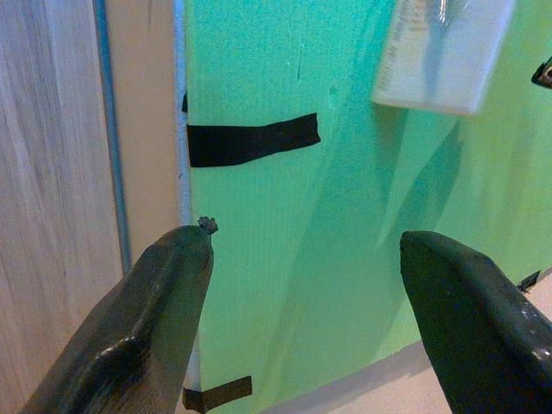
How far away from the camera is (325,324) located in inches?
9.09

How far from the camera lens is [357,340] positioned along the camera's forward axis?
0.258 metres

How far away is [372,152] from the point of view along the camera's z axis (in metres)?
0.191

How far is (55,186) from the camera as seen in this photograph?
291 millimetres

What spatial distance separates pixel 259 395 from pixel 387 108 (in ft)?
0.628

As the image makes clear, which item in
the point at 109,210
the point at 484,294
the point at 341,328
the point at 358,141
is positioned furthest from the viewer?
the point at 109,210

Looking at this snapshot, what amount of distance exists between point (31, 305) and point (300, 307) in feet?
0.846

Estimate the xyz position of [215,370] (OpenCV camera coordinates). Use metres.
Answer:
(-0.034, 0.090, 0.195)

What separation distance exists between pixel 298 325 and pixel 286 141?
0.118 meters

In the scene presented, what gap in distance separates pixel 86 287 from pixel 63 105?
6.67 inches

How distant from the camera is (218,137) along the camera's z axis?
0.143 m

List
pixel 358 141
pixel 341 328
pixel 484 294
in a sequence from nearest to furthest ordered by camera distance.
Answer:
pixel 484 294 < pixel 358 141 < pixel 341 328

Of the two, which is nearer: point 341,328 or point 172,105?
point 172,105

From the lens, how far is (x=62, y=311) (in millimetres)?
330

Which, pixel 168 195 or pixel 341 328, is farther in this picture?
pixel 341 328

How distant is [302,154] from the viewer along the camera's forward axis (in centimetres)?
16.8

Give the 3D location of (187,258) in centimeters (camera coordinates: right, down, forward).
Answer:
(-2.0, 1.1, 7.8)

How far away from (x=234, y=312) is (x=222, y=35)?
131 mm

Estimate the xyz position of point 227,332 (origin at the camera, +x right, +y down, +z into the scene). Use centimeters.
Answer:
(-2.6, 6.6, 18.7)

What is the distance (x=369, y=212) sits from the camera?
0.688ft

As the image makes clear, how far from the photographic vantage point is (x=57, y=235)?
12.04 inches

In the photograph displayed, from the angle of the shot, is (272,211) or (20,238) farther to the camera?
(20,238)

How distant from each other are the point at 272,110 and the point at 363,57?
0.053m
